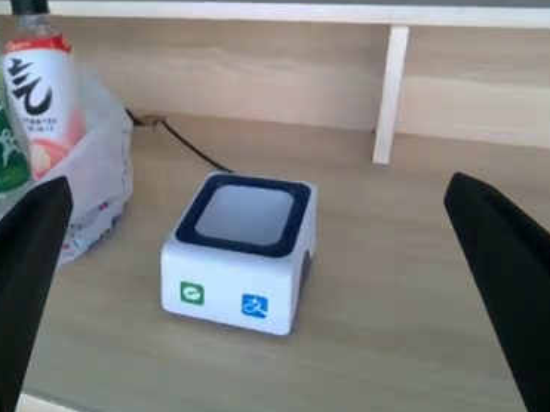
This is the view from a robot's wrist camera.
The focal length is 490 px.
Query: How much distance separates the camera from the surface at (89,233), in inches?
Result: 16 in.
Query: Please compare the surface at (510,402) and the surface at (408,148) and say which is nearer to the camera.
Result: The surface at (510,402).
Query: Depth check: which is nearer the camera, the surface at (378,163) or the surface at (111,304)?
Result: The surface at (111,304).
